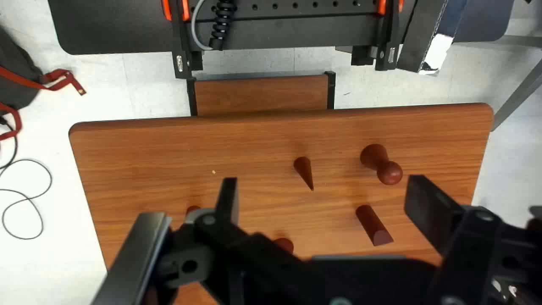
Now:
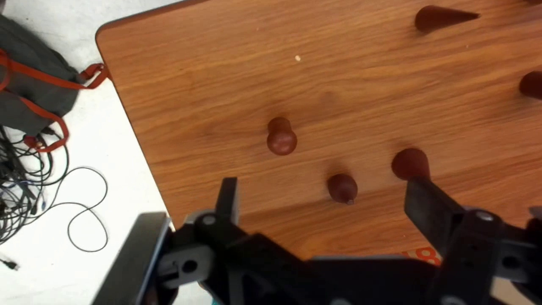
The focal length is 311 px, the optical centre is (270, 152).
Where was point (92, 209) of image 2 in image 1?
[32, 199]
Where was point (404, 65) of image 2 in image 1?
[284, 188]
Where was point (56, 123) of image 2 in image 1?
[10, 114]
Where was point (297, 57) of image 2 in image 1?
[213, 171]
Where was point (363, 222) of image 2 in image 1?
hidden
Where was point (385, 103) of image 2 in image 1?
[269, 208]
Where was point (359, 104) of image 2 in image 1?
[252, 206]
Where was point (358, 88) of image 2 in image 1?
[252, 196]
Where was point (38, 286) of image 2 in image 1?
out of view
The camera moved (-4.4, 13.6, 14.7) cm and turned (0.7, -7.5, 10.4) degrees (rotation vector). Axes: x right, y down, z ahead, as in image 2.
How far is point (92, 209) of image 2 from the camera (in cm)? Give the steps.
In image 1: (32, 199)
Lens distortion: small
Corrected for the turn = (32, 199) rotated by (-0.7, 7.5, -10.4) degrees = (102, 234)
Disparity in y = 234 - 209 = 25 px
Pixels from centre = 234 - 152 = 82 px
Depth = (focal length * move down - pixels from centre * move ahead) / disparity = (311 * 13.6 - 82 * 14.7) / 25 = (4229.6 - 1205.4) / 25 = 3024.2 / 25 = 121.0 cm
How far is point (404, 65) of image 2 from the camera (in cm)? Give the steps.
In image 1: (284, 188)
Lens distortion: small
Corrected for the turn = (284, 188) rotated by (-0.7, 7.5, -10.4) degrees = (332, 186)
Disparity in y = 186 - 65 = 121 px
Pixels from centre = 186 - 152 = 34 px
Depth = (focal length * move down - pixels from centre * move ahead) / disparity = (311 * 13.6 - 34 * 14.7) / 121 = (4229.6 - 499.8) / 121 = 3729.8 / 121 = 30.8 cm
